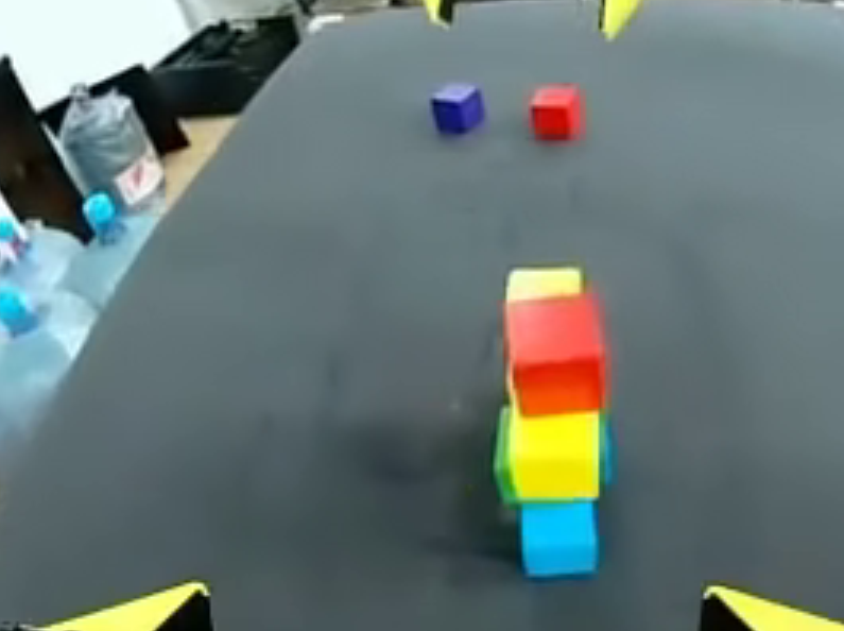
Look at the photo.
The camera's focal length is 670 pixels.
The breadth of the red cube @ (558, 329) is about 3cm.
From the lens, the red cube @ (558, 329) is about 22cm away.
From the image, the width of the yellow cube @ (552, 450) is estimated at 3cm.
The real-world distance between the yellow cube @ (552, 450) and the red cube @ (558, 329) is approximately 4cm.
